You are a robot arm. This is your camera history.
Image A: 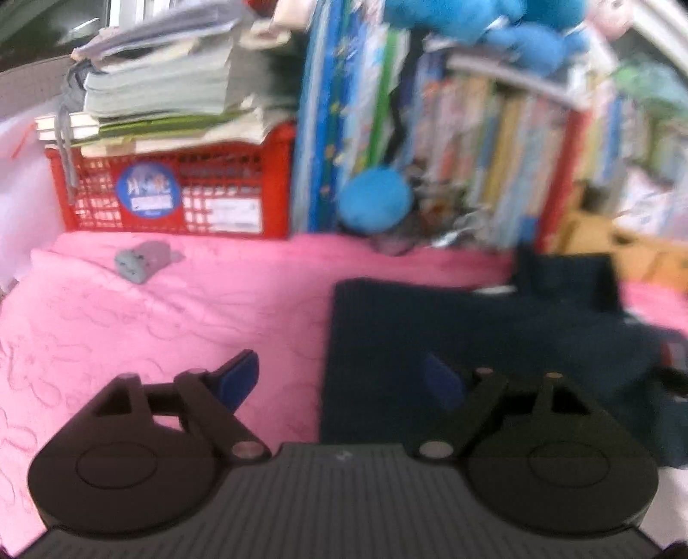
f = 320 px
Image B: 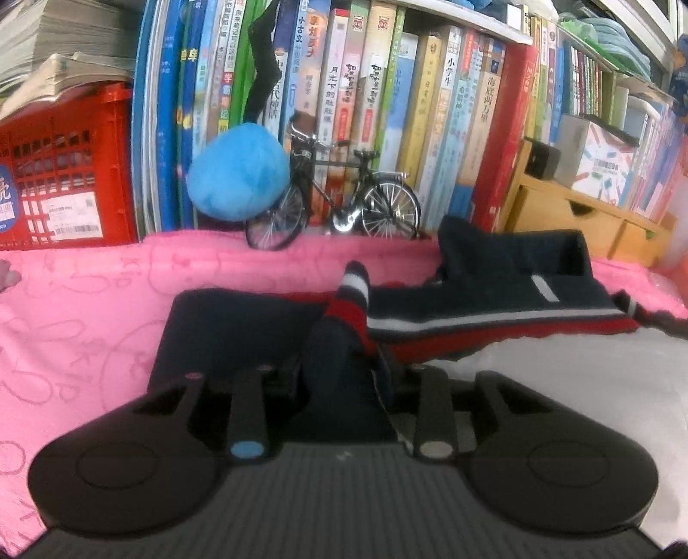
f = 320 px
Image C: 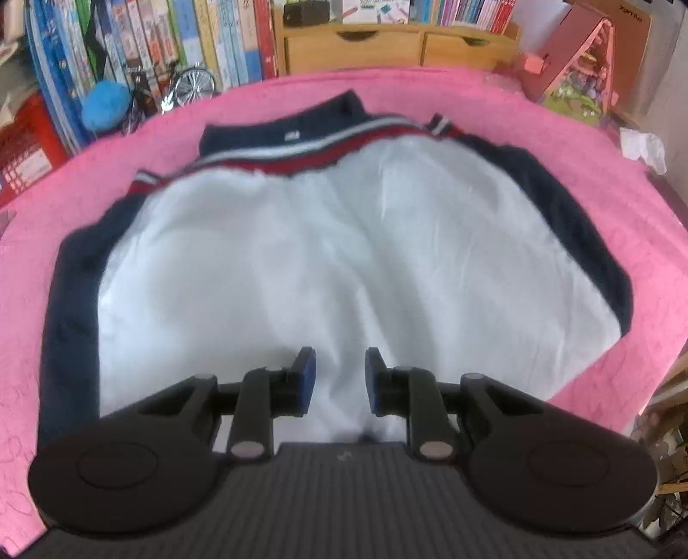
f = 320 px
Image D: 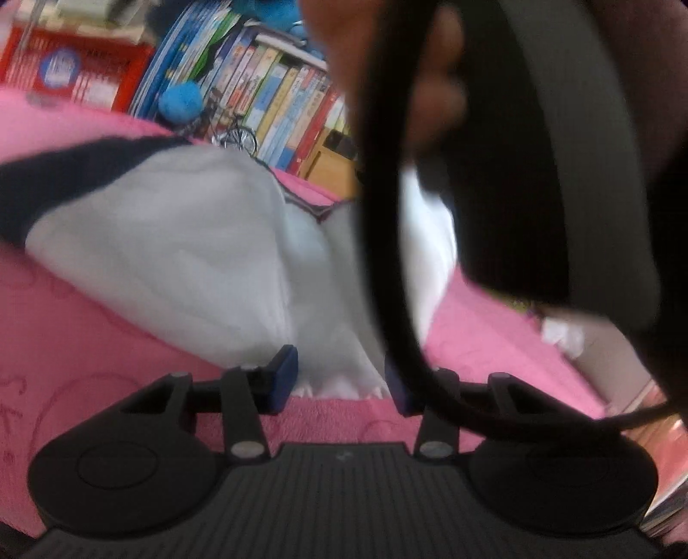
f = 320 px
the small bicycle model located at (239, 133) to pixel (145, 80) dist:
21.1cm
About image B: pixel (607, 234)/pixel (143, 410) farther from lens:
pixel (607, 234)
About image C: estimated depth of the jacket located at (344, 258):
22.2cm
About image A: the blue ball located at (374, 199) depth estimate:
32.8cm
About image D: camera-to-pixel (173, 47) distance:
38.4cm
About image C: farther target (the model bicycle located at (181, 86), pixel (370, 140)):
the model bicycle located at (181, 86)
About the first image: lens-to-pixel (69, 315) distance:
23.4cm
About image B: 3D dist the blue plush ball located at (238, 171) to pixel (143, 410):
17.4cm
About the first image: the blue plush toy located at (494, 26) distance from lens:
26.8cm
